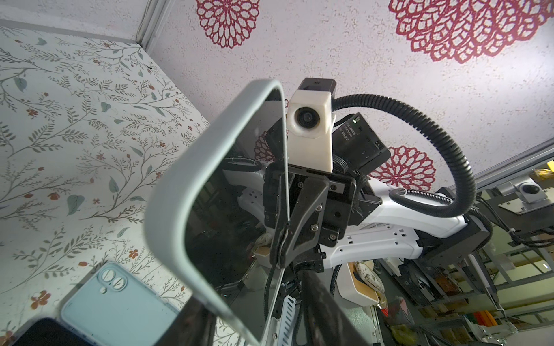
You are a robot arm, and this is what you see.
Determine the left-right offset of the phone case at (116, 311) from the fingertips. I need it in millimetres. Roughly is fine.
Answer: 197 millimetres left
In the direction the gripper is pointing, how far off is the phone case at (116, 311) (millimetres)? Roughly is fine.
Answer: 100 millimetres
Forward gap along the gripper's pointing direction between gripper tips and the dark phone at (52, 329) (millimetres)? Roughly is fine.
Answer: 61 millimetres
gripper cam: up or down to line up with the dark phone at (52, 329)?
Answer: down
